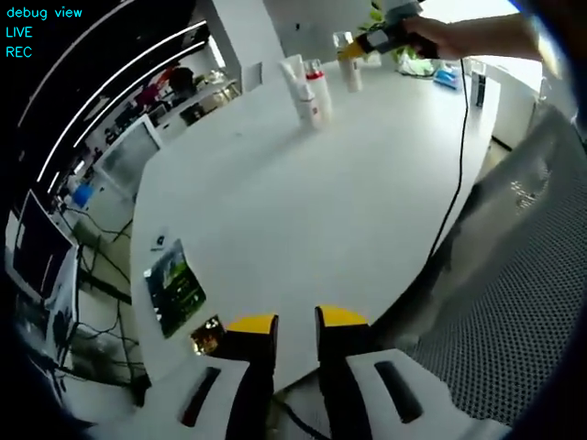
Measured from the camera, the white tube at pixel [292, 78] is 335 mm away.
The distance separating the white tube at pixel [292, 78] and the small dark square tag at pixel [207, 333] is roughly 482 mm.
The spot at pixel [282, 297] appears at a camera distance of 216 mm.
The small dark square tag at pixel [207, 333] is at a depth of 207 mm.
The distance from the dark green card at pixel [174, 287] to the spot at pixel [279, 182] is 258 mm.
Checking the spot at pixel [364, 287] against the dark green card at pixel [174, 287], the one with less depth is the spot at pixel [364, 287].
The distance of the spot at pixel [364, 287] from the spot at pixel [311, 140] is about 318 mm.
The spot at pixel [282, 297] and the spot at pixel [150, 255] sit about 323 mm from each other.
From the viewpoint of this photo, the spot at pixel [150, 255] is 331 mm away.
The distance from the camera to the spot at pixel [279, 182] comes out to 338 mm.
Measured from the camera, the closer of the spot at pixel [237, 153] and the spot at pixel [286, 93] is the spot at pixel [237, 153].
